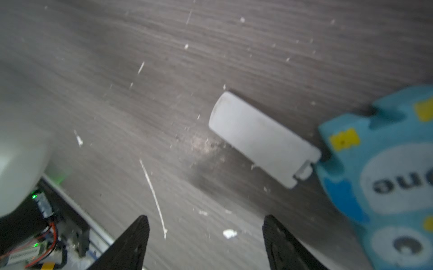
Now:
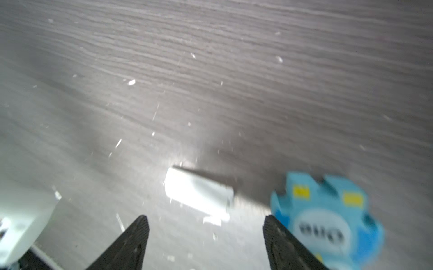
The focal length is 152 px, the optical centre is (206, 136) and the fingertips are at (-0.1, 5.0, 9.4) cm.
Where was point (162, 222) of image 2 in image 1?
[193, 170]
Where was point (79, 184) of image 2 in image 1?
[98, 126]
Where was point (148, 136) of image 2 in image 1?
[180, 51]
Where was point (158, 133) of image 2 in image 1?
[194, 43]
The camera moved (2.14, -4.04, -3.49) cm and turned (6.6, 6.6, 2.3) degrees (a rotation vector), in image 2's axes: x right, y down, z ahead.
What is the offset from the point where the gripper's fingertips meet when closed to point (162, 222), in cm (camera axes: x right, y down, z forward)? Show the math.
In image 1: (193, 170)
Lens distortion: small, but non-square pixels can throw off triangulation
Depth ≈ 14.7 cm
Right of the camera ≈ -4.3 cm
Down from the camera ≈ 7.9 cm
Offset = (right, down, depth) - fingertips = (-4.3, 7.9, 14.7) - (-0.1, 5.0, 9.4) = (-4.2, 2.9, 5.3) cm
Is that point where the fingertips would close? no
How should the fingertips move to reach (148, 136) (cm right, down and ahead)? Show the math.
In image 1: (180, 51)
Lens distortion: small
With the camera's turn undone = (180, 51) rotated by (-6.6, -6.6, -2.3) degrees = (161, 72)
Parallax in y = 72 - 136 = -64 px
Pixels from centre = 72 - 136 = -64 px
Depth = (focal length × move down - pixels from centre × move ahead) / parallax = (152 × (-4.04) - (-64) × (-3.49)) / (-64) = (-614.08 - 223.36) / (-64) = -837.44 / (-64) = 13.1 cm
Right of the camera = (x - centre x) × depth / focal length = (148 - 206) × 13.1 / 152 = -5.0 cm
Down from the camera = (y - centre y) × depth / focal length = (136 - 136) × 13.1 / 152 = 0.0 cm
Offset = (right, down, depth) - fingertips = (-5.0, 0.0, 13.1) - (-0.1, 5.0, 9.4) = (-4.9, -5.0, 3.7) cm
Is that point where the fingertips would close? no
